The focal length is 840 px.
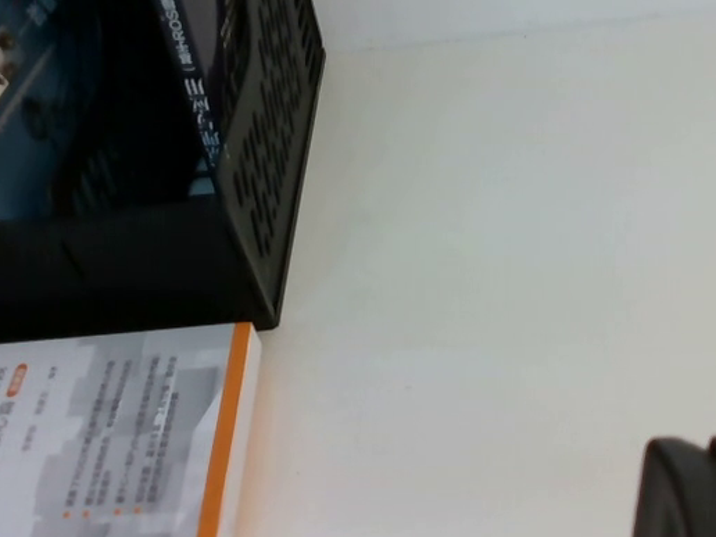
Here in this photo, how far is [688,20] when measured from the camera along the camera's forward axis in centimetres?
57.9

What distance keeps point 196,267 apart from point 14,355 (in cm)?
8.8

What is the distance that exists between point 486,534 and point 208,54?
0.233m

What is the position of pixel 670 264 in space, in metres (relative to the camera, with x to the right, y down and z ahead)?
(0.160, -0.002, 0.432)

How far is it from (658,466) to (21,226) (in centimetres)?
31.4

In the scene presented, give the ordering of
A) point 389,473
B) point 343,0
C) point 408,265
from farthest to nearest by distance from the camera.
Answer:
point 343,0 → point 408,265 → point 389,473

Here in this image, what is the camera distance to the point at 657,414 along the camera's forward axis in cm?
37.4

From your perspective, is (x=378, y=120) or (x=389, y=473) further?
(x=378, y=120)

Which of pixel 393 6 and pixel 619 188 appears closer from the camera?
pixel 619 188

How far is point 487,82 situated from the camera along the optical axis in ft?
1.839

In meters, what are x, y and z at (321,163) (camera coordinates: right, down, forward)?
(-0.023, -0.066, 0.527)

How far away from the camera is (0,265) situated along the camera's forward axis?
14.79 inches

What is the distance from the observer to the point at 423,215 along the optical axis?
1.579 ft

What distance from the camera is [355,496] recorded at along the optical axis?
14.39 inches

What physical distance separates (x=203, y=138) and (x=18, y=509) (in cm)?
16.6

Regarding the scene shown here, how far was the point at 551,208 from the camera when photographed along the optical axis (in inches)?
18.57

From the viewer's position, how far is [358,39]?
2.003 ft

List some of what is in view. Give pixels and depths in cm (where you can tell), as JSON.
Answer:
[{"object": "stand", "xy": [95, 283], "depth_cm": 39.3}, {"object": "book", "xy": [95, 465]}]
